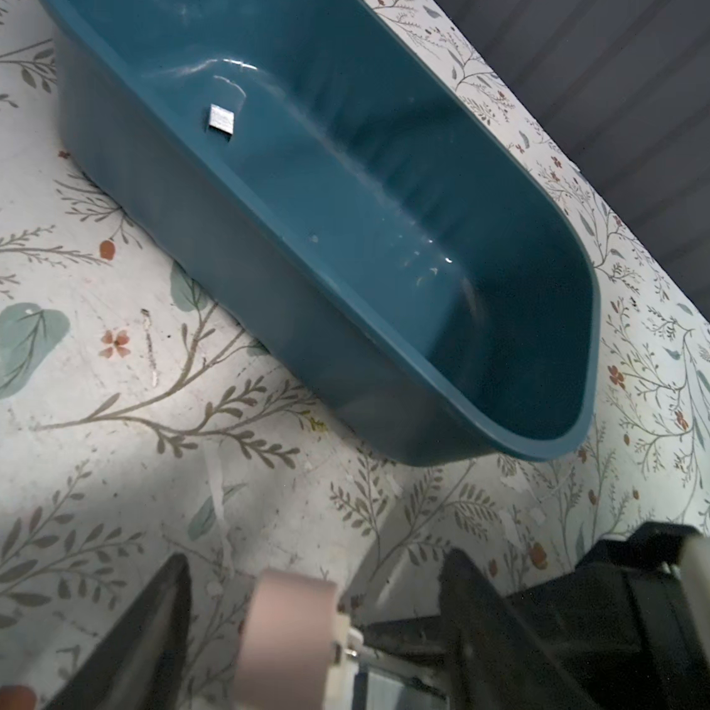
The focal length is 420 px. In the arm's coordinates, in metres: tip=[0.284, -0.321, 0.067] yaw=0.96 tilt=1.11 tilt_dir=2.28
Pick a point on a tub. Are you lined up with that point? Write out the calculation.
Tub: at (358, 221)
Going straight down, the gripper lands at: (235, 595)
Error right in the picture ≈ 0.052 m
Error up in the picture ≈ 0.175 m
Picture right, in the arm's axes = (cos(yaw), sin(yaw)) = (cos(0.96), sin(0.96)) = (0.574, 0.819)
Picture up, in the arm's axes = (-sin(yaw), cos(yaw)) = (-0.819, 0.574)
Move = error right * picture right + error up * picture up = 0.052 * (0.574, 0.819) + 0.175 * (-0.819, 0.574) = (-0.113, 0.143) m
Target = tip + move = (0.284, -0.321) + (-0.113, 0.143) = (0.171, -0.178) m
Length of the move = sqrt((-0.113)^2 + 0.143^2) = 0.182 m
Lined up (within 0.02 m)? 0.182 >= 0.02, so no
